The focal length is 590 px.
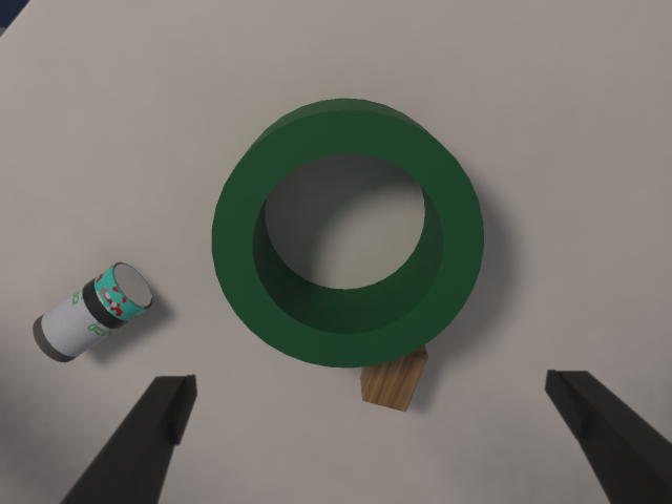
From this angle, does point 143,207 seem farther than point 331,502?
No

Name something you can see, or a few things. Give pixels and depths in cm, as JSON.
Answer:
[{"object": "block", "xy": [394, 380], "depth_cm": 28.1}, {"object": "battery", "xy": [92, 313], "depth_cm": 26.6}]

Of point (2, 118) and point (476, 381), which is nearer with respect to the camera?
point (2, 118)

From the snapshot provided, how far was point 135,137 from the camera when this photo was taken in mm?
265

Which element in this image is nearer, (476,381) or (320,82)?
(320,82)

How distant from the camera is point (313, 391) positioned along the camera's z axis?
31.0 cm

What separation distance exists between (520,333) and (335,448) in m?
0.118

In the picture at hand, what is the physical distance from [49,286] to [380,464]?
19.9 cm

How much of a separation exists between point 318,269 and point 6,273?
15.3cm

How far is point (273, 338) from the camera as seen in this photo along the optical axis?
0.246m

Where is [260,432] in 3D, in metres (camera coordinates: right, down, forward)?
(-0.041, 0.098, 0.319)

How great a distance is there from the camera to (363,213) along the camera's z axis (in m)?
0.278

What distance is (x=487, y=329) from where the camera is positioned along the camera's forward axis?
29.9cm

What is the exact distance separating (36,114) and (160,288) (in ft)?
0.316

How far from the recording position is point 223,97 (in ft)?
0.851

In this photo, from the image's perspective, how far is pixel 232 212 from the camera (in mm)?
227

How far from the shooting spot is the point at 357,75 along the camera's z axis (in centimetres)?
25.7

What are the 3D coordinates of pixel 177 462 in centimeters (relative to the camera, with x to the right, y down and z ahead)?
(-8.8, 11.7, 32.5)
